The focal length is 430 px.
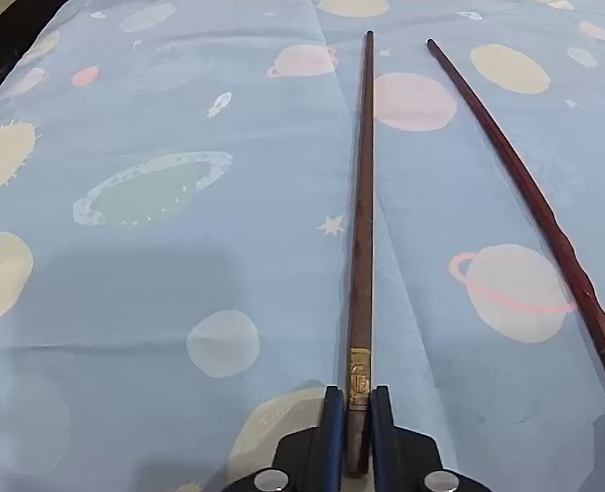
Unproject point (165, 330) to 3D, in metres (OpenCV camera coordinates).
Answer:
(-0.048, 0.028, 0.141)

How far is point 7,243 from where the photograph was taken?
6.65 inches

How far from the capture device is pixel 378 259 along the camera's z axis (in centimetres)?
15.2

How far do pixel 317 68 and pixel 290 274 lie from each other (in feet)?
0.423

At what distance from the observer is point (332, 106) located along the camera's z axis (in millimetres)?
202

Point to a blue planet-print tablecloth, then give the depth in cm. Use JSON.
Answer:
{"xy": [113, 253], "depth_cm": 16.1}

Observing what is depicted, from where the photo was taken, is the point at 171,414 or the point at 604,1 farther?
the point at 604,1

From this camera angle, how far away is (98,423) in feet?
0.404

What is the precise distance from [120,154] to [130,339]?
0.098 m

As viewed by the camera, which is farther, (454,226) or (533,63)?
(533,63)

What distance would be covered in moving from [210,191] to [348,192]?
0.057 m

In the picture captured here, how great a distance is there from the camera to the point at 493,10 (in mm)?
274

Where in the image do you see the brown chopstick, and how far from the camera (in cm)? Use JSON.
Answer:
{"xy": [364, 199], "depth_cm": 16.6}

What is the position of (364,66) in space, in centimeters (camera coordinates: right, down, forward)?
(3.2, -10.0, 22.0)

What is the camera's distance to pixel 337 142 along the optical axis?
0.187m

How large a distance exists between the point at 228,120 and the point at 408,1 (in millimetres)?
181

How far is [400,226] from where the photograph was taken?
15.9 centimetres

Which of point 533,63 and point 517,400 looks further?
point 533,63

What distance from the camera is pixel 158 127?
0.201 metres
